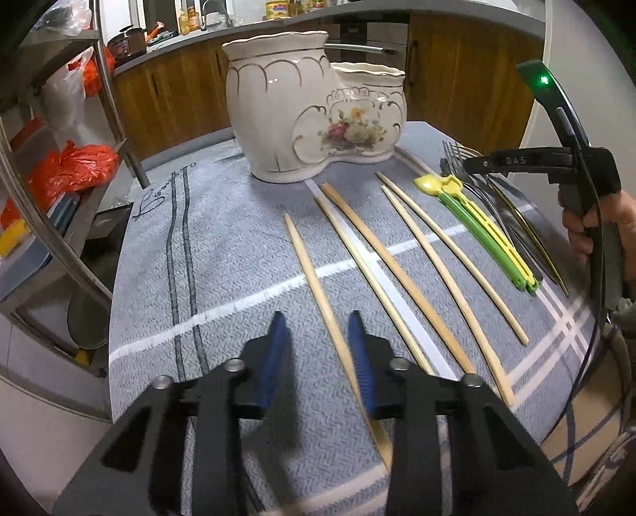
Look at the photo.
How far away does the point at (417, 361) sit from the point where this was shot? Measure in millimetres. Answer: Approximately 113 millimetres.
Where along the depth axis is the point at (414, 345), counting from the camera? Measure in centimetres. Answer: 11.7 centimetres from the camera.
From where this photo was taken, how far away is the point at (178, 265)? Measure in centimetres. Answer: I'd say 15.8 centimetres.
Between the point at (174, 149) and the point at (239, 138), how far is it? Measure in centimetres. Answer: The distance is about 155.8 centimetres.
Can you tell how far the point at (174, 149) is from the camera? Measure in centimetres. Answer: Close to 131.3 centimetres.
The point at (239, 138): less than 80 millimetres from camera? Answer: no
